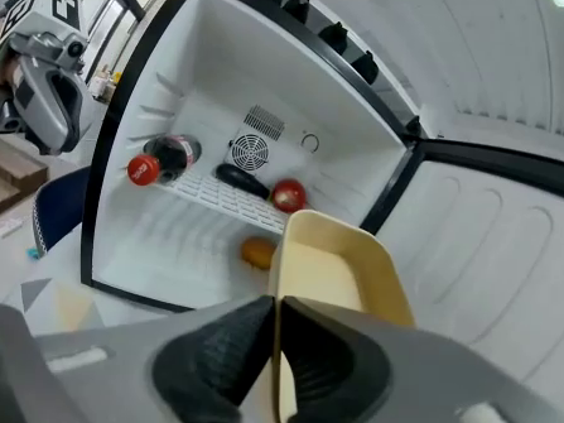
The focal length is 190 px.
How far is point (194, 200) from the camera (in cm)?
26.4
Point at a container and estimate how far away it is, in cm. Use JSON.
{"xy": [334, 270], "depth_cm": 17.0}
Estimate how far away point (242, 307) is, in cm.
9.3
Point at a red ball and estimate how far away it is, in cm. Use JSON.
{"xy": [288, 195], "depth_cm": 43.6}
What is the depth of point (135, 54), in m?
0.140
